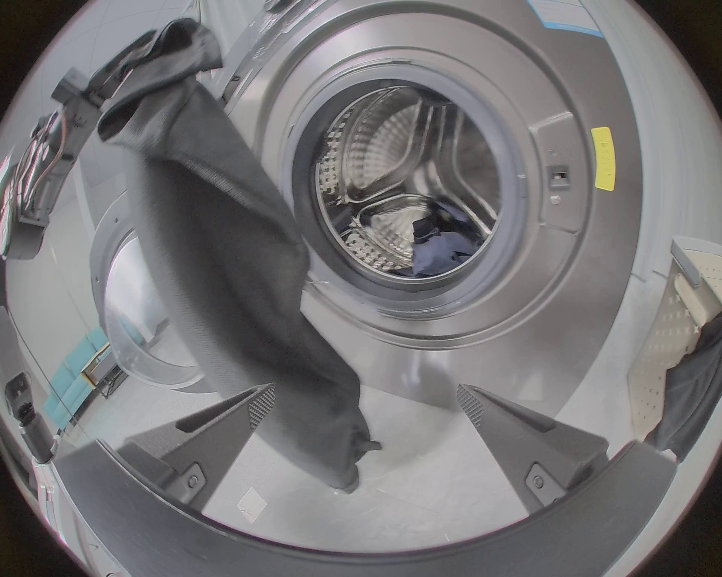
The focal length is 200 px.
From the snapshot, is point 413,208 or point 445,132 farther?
point 413,208

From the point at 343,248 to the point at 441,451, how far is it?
1.568 ft

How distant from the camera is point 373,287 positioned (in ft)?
1.117

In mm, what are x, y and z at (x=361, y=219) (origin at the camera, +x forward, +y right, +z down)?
(591, -3, -213)

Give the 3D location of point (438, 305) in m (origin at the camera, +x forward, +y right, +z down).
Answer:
(0.253, 0.103, 0.024)

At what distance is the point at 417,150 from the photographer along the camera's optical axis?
0.381m

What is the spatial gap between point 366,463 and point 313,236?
0.496 m

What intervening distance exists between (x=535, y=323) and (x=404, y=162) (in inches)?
16.76

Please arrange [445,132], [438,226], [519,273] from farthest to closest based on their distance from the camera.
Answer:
[438,226], [445,132], [519,273]

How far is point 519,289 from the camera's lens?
0.600 ft

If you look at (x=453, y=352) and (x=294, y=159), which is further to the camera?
(x=453, y=352)

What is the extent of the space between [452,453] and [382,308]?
13.86 inches

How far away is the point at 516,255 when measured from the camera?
168mm

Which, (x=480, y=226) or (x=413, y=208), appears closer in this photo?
(x=480, y=226)

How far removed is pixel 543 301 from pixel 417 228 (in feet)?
1.246

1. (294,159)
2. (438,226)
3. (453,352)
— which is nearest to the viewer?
(294,159)

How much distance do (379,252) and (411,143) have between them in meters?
0.309

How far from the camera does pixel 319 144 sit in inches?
9.99

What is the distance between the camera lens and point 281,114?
20.5 centimetres

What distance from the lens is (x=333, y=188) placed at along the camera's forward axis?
521 mm

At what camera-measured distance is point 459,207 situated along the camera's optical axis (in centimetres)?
41.4

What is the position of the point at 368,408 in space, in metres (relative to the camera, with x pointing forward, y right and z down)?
(0.479, 0.018, 0.327)

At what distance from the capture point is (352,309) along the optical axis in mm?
359
